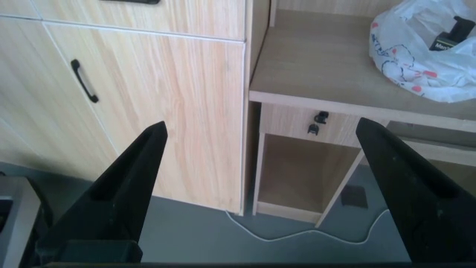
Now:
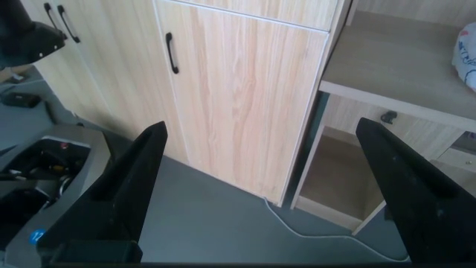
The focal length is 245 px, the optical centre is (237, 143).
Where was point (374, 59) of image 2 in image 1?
[299, 59]
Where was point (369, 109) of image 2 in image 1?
[302, 112]
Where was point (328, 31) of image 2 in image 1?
[243, 41]
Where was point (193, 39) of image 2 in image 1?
[103, 64]
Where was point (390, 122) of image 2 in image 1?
[324, 122]
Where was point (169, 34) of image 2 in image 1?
[75, 61]
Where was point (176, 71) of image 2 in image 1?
[95, 100]
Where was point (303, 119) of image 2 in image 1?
[242, 130]
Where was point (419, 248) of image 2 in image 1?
on the gripper
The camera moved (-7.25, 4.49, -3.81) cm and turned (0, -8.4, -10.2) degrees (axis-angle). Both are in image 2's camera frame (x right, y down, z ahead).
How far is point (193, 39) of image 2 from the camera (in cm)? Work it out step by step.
Match in image 1: (103, 64)
Lens distortion: small
Without the rotation = (103, 64) rotated by (0, 8.4, 10.2) degrees = (161, 51)
Shift in x = 161 − 193 = -32 px
Pixels from centre = 161 − 237 = -76 px
Depth = (focal length × move right − pixels from centre × move ahead) ÷ shift = (245 × (-7.25) − (-76) × (-3.81)) ÷ (-32) = (-1776.25 − 289.56) ÷ (-32) = -2065.81 ÷ (-32) = 64.6 cm
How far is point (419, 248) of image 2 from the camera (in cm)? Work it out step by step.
Match in image 1: it moves with the camera, so can't triangulate
Depth ≈ 8.6 cm
